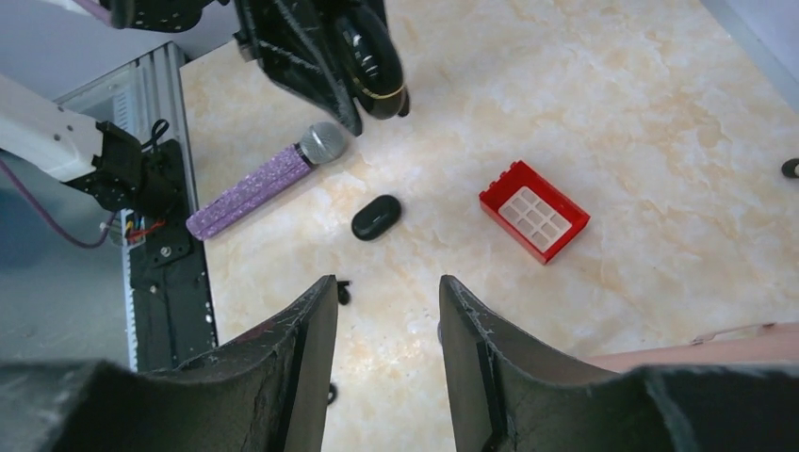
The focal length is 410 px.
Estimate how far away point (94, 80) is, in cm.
72.5
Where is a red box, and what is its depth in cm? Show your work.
Location: (525, 204)
Edges: (499, 179), (568, 242)
Size in the image = sqrt((568 - 499)**2 + (242 - 179)**2) = 93 px
Real size ~ 10.1 cm
Depth = focal length * real size / size in the image = 410 * 10.1 / 93 = 44.5 cm
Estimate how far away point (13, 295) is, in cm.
62.5
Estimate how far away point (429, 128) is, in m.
0.528
